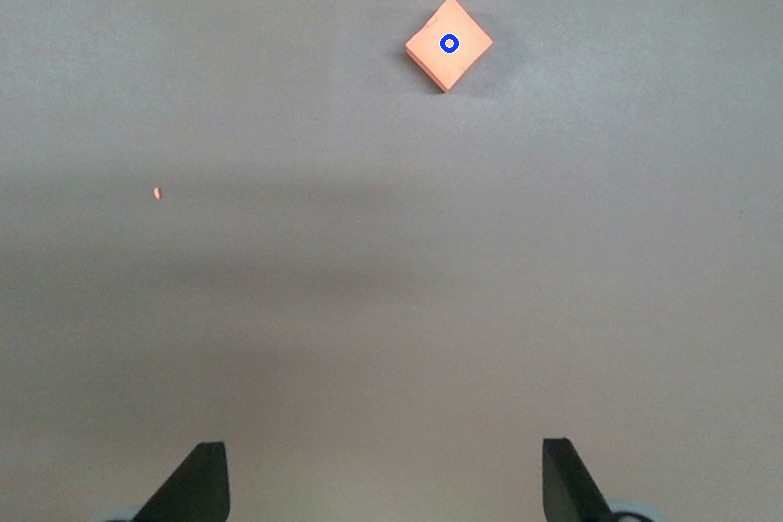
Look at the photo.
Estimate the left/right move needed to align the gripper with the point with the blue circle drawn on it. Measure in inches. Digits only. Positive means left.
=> -1.7
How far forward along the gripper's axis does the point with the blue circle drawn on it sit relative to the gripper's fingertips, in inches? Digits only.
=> 15.0
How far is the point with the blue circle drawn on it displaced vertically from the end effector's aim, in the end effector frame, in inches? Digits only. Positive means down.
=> -8.6
